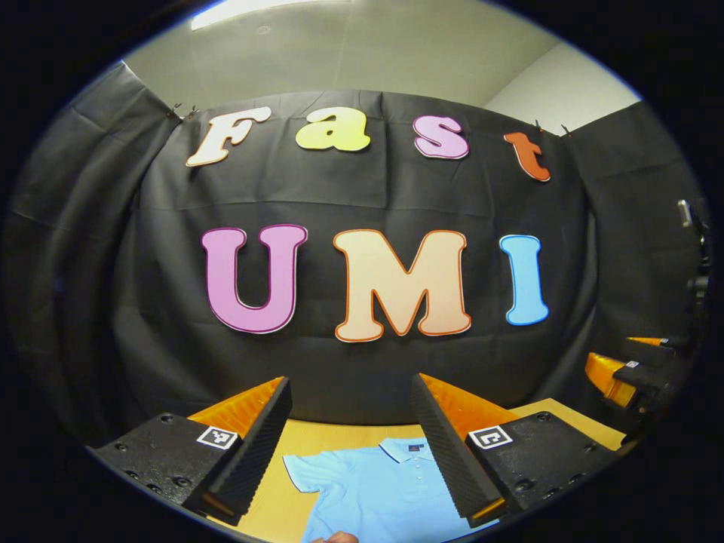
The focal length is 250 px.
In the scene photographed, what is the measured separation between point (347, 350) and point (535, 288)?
21.99 inches

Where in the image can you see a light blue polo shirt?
(374, 486)

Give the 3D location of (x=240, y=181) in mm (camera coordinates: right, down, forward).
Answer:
(-368, -314, 620)

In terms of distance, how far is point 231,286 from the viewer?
553 millimetres

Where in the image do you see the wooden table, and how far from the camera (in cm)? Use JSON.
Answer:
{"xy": [317, 437], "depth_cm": 47.7}

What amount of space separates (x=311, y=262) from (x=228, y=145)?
61.3 cm

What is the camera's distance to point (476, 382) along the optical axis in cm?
54.7

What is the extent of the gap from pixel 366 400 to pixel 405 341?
213 millimetres

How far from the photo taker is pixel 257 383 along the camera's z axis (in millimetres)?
551

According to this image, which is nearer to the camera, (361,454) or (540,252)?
(361,454)

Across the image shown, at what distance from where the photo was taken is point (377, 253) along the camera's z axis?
1.898 feet

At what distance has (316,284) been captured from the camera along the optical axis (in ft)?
1.865

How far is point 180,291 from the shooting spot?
21.62 inches

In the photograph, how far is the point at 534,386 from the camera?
551mm

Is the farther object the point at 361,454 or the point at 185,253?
the point at 185,253

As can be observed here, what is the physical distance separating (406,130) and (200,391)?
1.185 meters

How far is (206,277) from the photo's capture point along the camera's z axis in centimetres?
55.5

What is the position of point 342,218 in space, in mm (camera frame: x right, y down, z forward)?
(-49, -155, 601)
